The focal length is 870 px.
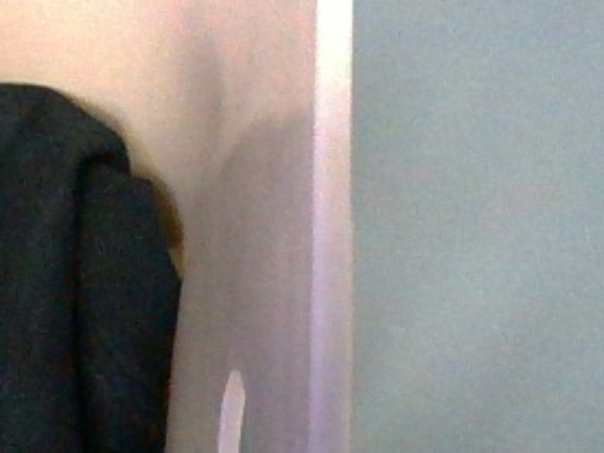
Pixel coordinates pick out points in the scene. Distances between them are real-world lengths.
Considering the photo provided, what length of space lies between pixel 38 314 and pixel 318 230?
0.437 feet

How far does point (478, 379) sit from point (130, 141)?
0.17 m

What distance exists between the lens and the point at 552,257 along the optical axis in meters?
0.35

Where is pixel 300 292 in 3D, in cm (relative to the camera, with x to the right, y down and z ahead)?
(0.0, 0.6, 7.7)

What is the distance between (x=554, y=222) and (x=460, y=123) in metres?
0.05

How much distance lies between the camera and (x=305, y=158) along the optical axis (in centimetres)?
8.0

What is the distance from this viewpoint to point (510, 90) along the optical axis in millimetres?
363

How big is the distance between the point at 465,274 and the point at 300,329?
0.27 m

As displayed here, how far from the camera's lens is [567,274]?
0.35m

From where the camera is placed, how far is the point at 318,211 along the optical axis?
0.244 ft

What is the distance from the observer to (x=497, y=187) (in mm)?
351

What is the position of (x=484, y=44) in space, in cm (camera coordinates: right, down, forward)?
(6.9, -6.9, 36.6)

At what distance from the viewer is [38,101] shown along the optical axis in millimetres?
216

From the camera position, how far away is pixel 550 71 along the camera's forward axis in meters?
0.37

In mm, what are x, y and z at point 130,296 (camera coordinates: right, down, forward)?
(-40, 16, 202)

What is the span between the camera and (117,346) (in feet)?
0.65

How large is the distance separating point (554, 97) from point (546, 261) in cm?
6.6

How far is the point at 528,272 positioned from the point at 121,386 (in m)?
0.20
